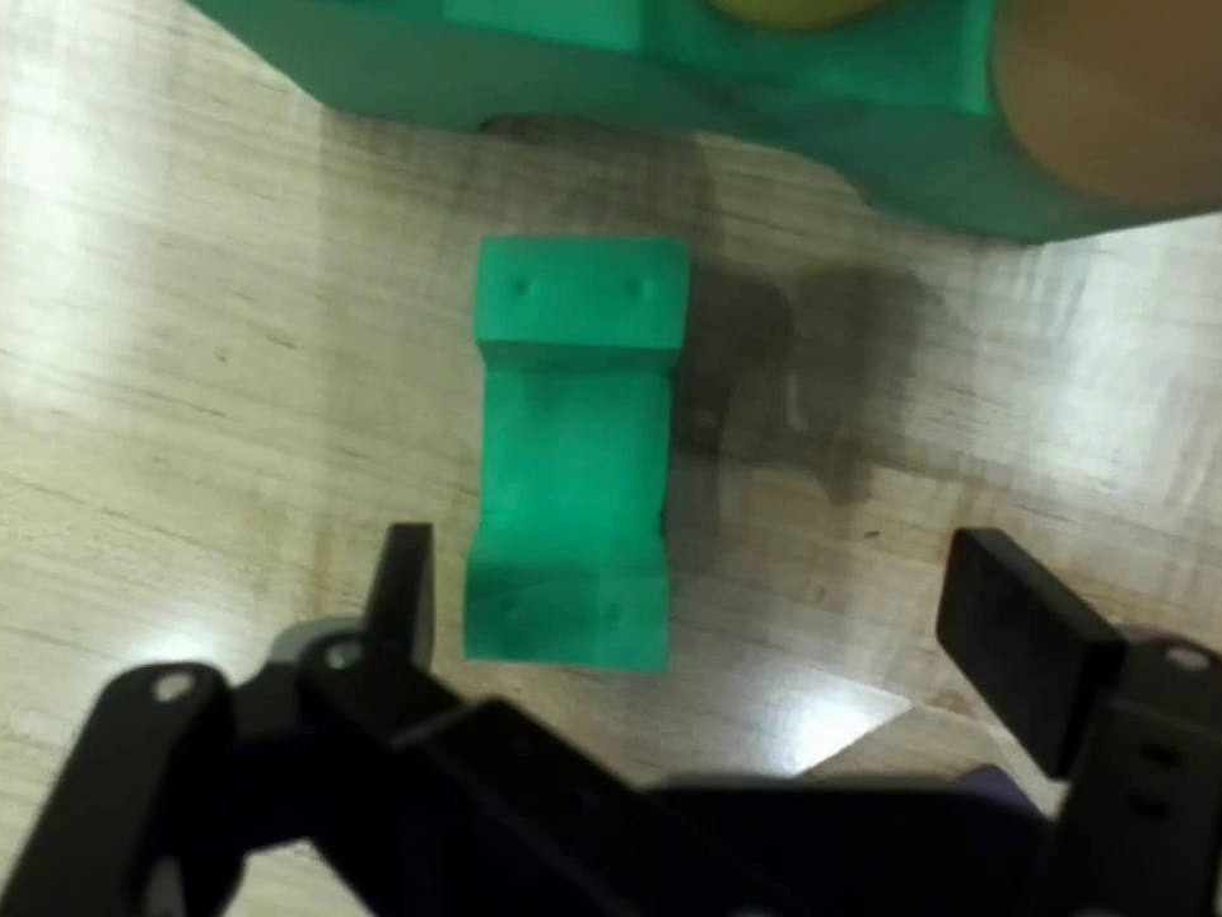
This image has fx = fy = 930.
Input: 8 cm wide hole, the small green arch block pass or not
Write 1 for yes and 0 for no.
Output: 1
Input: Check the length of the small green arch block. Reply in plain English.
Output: I'd guess 7.6 cm.
